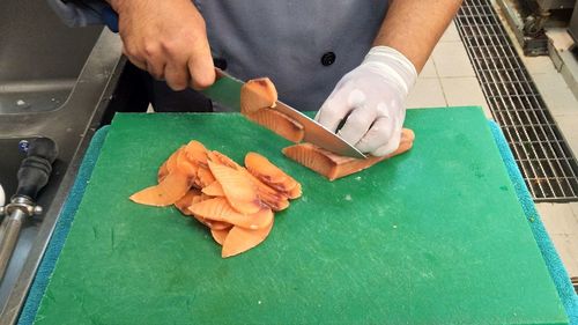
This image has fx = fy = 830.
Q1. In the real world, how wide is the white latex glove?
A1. Around 8.7 cm, I'd say.

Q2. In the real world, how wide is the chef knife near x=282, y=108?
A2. Around 4.6 cm, I'd say.

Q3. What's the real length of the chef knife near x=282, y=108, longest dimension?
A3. Looks like 33.7 cm.

